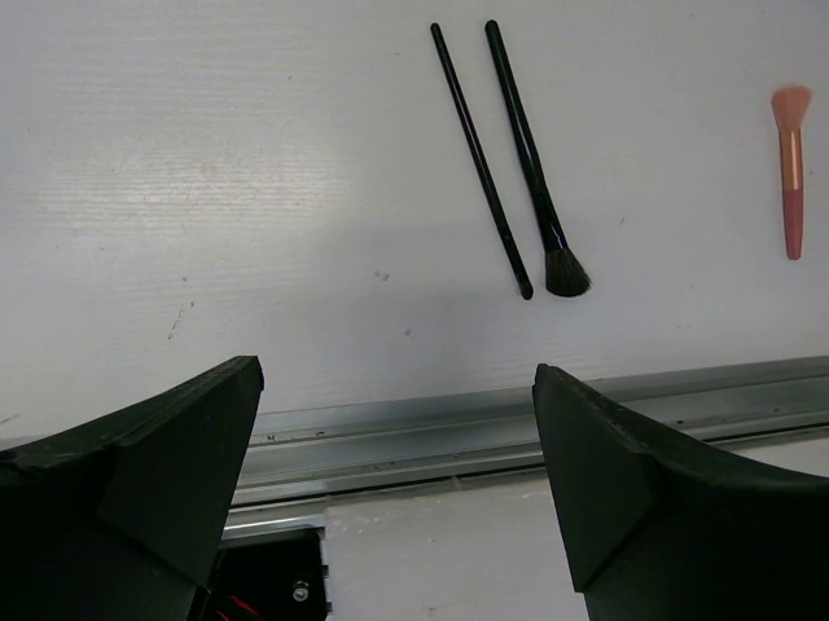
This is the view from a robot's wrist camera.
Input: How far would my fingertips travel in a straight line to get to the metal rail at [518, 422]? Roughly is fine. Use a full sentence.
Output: Measured from the fingertips, the metal rail at [518, 422] is 9 inches away.
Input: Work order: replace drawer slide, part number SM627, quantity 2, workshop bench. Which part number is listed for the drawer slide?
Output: SM627
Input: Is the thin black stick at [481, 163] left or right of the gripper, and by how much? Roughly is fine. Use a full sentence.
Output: For the fingers to line up with the thin black stick at [481, 163], the hand should shift 2 inches right.
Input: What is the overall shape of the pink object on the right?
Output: Long and thin, with a flared end
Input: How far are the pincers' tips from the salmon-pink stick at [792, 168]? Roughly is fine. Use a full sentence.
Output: The Euclidean distance from the gripper fingertips to the salmon-pink stick at [792, 168] is 14 inches.
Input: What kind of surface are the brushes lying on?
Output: A scuffed white surface
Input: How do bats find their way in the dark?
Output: Many bats make high-pitched sounds and listen for the echoes.
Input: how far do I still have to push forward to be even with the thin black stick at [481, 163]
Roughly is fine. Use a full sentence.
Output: In the pointing direction, the distance still to close between the jaws and the thin black stick at [481, 163] is 7 inches.
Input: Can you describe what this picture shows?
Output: Two thin black tools, one with a brush tip, and a small pink brush lie on a scuffed white surface beside a metal rail, with two dark gripper fingers at the bottom.
